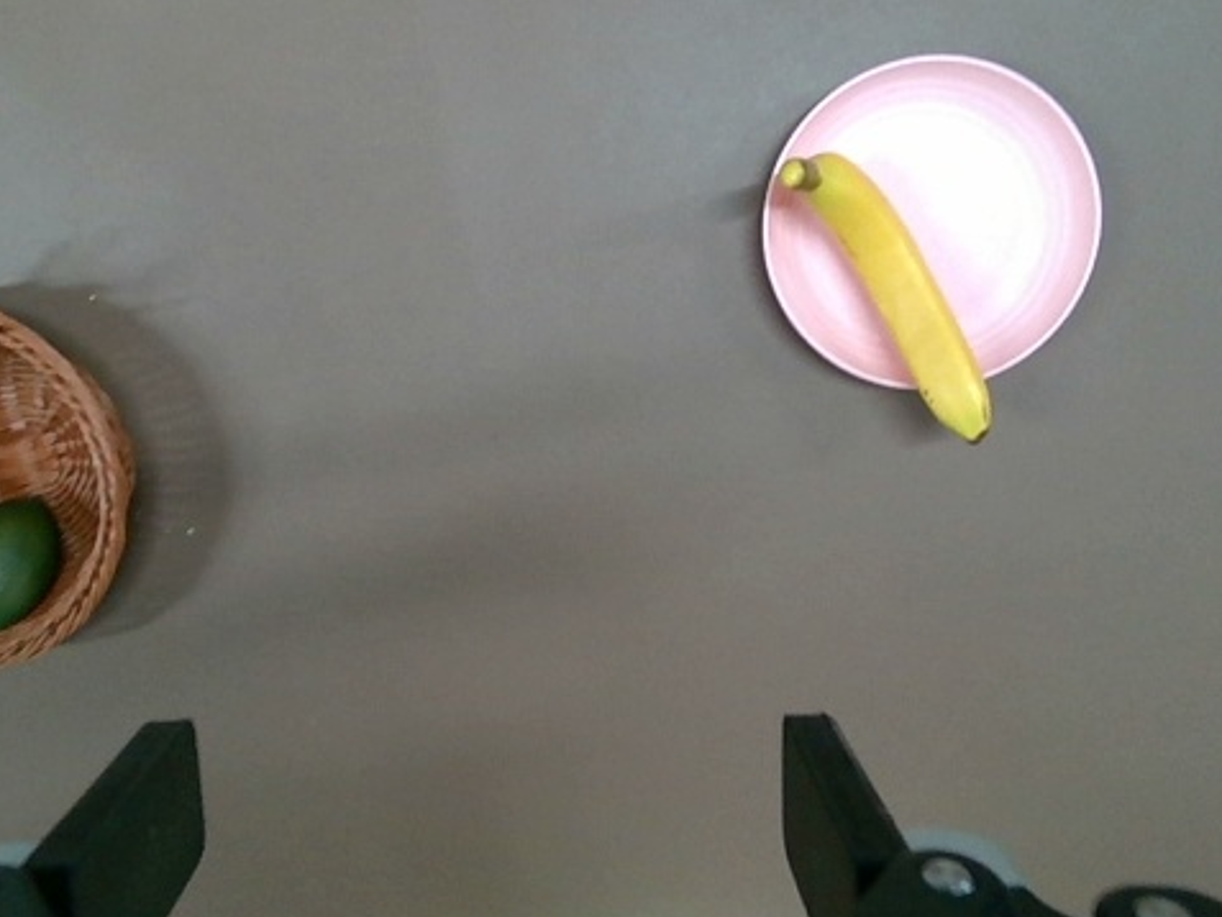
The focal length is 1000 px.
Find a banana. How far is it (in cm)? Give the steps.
Location: (890, 280)
Edges: (813, 156), (990, 429)
Apparent size = sqrt((990 - 813)^2 + (429 - 156)^2) = 325 px
True size ≈ 18.6 cm
Distance from the camera = focal length * true size / apparent size = 1000 * 18.6 / 325 = 57.2 cm
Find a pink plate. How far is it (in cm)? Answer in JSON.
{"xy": [1013, 178], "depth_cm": 59.7}
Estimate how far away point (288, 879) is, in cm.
71.2
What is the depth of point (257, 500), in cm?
67.3
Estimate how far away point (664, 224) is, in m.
0.625
